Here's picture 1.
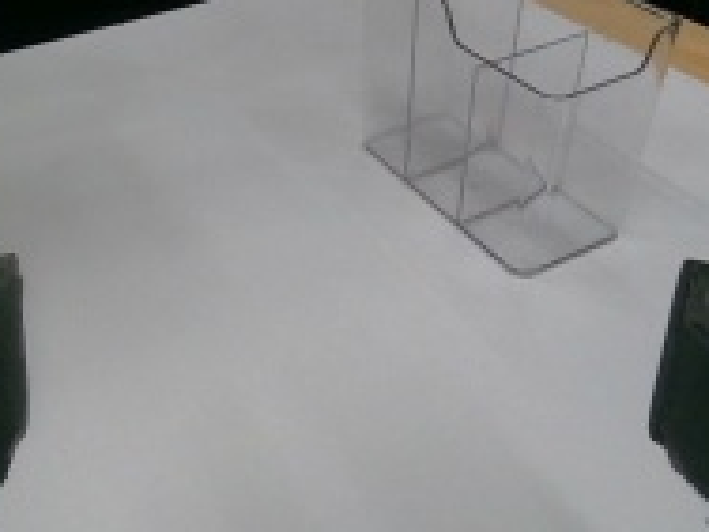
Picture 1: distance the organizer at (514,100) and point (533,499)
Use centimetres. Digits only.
14.4
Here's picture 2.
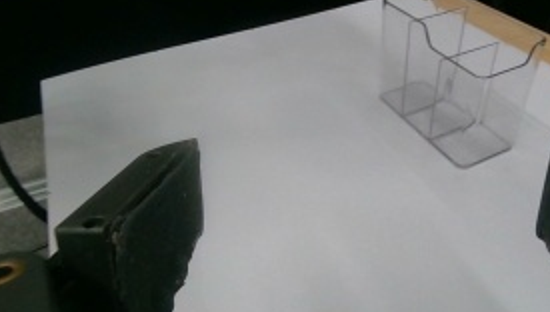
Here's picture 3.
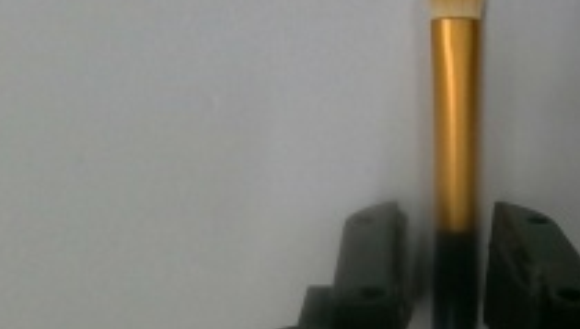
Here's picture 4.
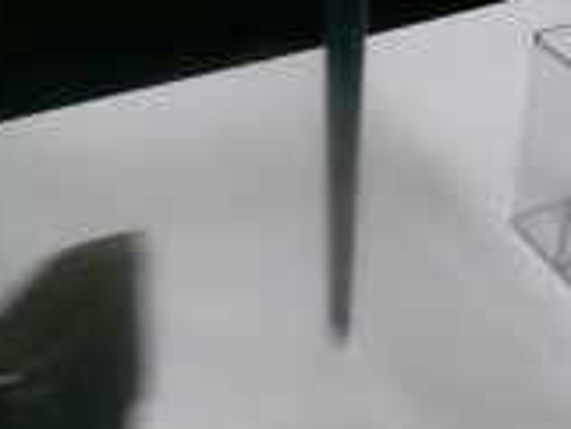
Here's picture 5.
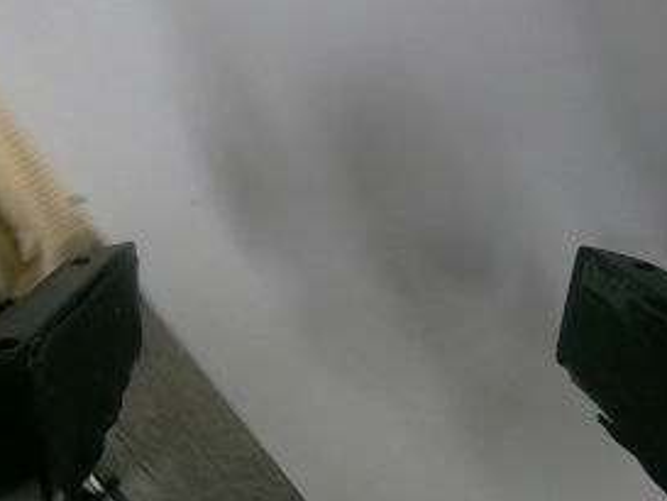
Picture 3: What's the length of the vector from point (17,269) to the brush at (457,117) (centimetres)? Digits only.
8.2
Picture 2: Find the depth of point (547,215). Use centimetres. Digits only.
7.9
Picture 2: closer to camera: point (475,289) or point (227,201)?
point (475,289)
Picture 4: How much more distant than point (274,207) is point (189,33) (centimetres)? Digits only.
85.6
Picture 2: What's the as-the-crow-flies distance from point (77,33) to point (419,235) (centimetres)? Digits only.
118.0
